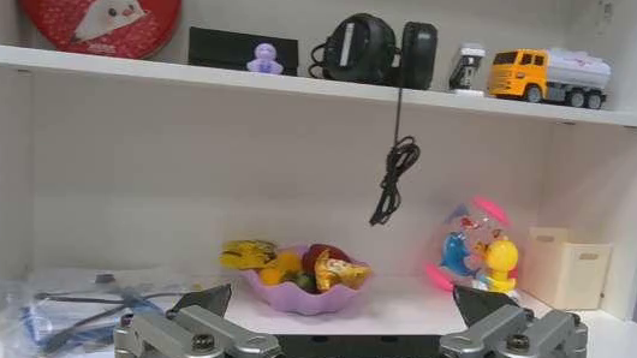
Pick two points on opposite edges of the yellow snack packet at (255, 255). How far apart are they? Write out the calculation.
True span ≈ 8.8 cm
Edge pixels: (220, 255), (277, 255)
Span in pixels = 277 − 220 = 57 px
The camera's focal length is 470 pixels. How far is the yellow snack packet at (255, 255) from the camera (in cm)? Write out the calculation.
Distance = focal length × true span ÷ span in pixels = 470 × 8.8 ÷ 57 = 72.6 cm
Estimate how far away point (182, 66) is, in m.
0.55
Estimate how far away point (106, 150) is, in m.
0.76
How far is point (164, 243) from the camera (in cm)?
80.9
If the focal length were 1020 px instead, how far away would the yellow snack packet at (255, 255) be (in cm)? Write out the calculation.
Distance = focal length × true span ÷ span in pixels = 1020 × 8.8 ÷ 57 = 157.5 cm
